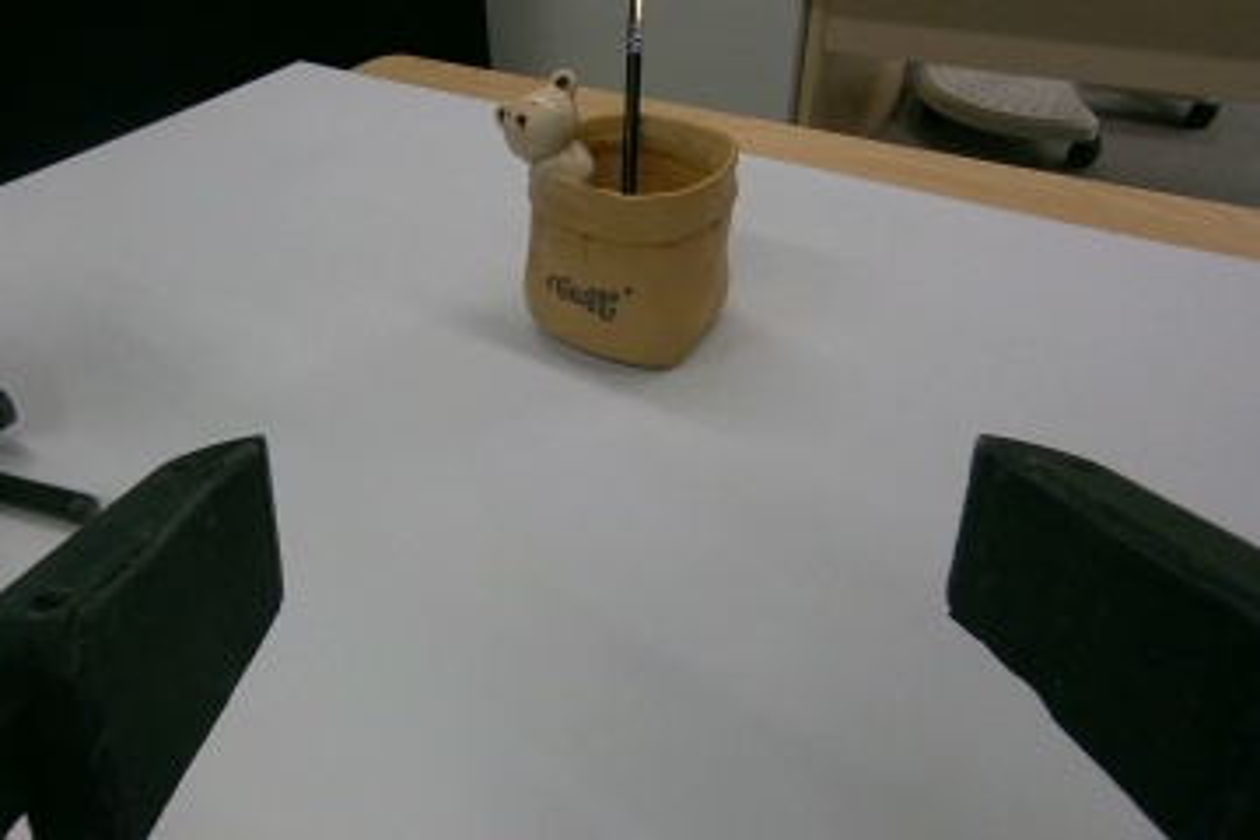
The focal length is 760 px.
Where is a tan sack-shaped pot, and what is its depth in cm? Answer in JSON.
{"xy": [624, 260], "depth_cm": 27.4}
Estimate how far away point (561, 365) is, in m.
0.32
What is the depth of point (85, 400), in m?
0.33
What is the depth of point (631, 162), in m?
0.30
